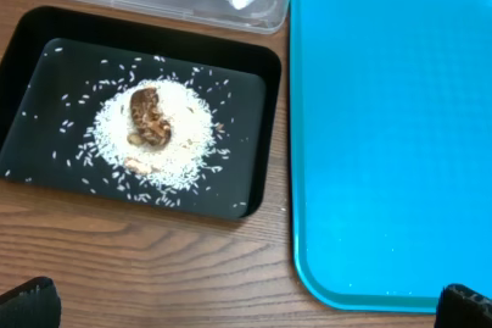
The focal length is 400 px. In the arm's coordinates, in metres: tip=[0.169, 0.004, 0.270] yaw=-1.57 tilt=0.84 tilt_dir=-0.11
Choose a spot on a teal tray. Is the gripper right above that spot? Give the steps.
Teal tray: pixel (434, 199)
Going straight down, the gripper lands at: (211, 310)
Gap right in the picture ≈ 0.226 m
Gap up in the picture ≈ 0.109 m
Picture right, in the arm's axes = (cos(yaw), sin(yaw)) = (cos(-1.57), sin(-1.57)) = (0.001, -1.000)
Picture up, in the arm's axes = (-sin(yaw), cos(yaw)) = (1.000, 0.001)
Move = gap right * picture right + gap up * picture up = 0.226 * (0.001, -1.000) + 0.109 * (1.000, 0.001) = (0.109, -0.226) m
Target = tip + move = (0.169, 0.004) + (0.109, -0.226) = (0.278, -0.222) m
Distance to move = sqrt(0.109^2 + (-0.226)^2) = 0.251 m
Lined up (within 0.02 m)? 0.251 >= 0.02, so no
